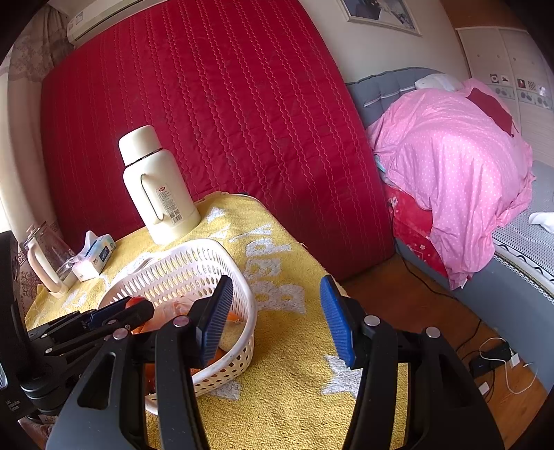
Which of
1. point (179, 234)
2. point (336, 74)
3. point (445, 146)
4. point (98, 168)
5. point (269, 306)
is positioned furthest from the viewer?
point (336, 74)

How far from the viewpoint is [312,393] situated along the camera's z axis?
0.124m

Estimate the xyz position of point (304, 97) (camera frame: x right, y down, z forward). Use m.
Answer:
(0.133, -0.611, 0.890)

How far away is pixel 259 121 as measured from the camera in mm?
879

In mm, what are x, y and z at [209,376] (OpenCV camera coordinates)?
(-37, 84, 93)

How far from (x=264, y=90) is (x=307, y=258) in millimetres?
892

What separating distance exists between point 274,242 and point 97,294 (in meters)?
0.368

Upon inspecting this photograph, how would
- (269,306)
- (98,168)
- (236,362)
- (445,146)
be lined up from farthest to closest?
(98,168)
(445,146)
(269,306)
(236,362)

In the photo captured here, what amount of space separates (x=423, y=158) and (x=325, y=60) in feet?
2.332

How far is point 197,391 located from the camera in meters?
0.112

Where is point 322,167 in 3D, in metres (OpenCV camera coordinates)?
(0.210, -0.266, 0.956)

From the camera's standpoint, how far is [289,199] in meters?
0.957

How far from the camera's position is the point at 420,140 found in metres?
0.756

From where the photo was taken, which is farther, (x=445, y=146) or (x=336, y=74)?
(x=336, y=74)

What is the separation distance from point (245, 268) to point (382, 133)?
1.216 metres

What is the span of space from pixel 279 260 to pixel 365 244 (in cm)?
92.9

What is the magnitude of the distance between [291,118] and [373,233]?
28.31 inches

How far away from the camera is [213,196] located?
535 millimetres

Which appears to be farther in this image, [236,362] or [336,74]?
[336,74]

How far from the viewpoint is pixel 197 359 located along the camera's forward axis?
0.210 feet

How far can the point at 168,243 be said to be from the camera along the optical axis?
1.283 ft

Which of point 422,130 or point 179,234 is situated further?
point 422,130

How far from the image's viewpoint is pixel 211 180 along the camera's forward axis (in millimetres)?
885
